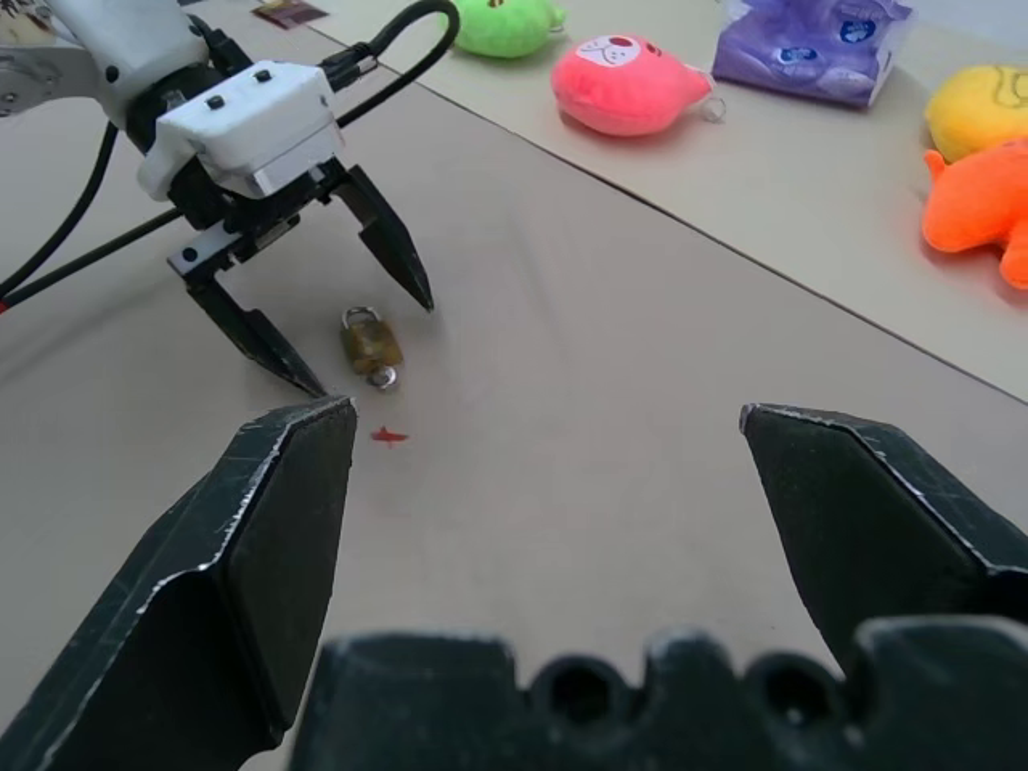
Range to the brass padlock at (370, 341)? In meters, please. It's 0.308 m away.
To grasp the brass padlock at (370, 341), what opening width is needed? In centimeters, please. Maybe 2.5 cm.
